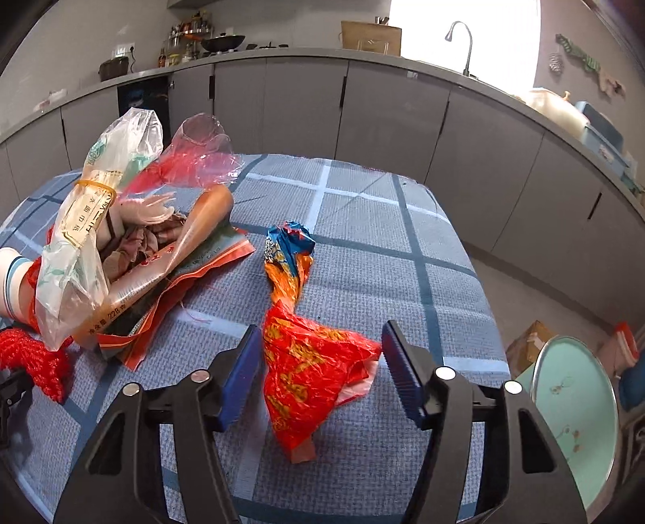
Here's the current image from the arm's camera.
distance camera to the spot at column 292, row 235 - 7 inches.
the spot at column 473, row 136 depth (from camera) - 30 inches.
the spot at column 179, row 296 depth value - 6 inches.
distance to the spot at column 441, row 134 minus distance to the spot at column 264, row 229 - 23 inches.
additional distance the spot at column 458, row 74 beyond the spot at column 291, row 431 - 21 inches.
